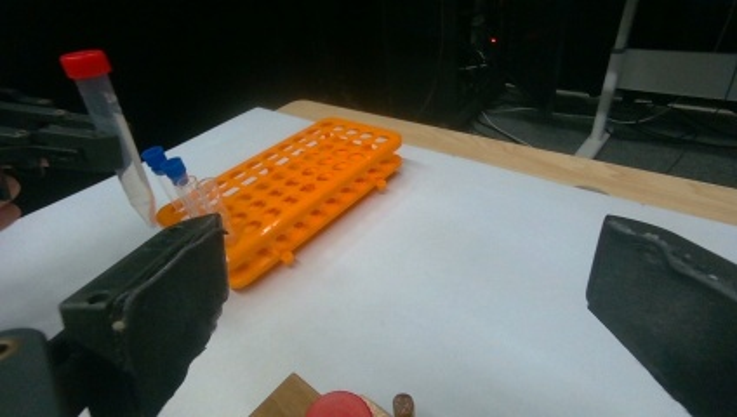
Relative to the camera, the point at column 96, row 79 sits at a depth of 8.4 inches.
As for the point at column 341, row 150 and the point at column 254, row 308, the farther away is the point at column 341, row 150.
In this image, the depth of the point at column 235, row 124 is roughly 25.0 inches.
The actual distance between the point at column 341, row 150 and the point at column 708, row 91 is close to 60.6 inches.
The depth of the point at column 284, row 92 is 62.7 inches.
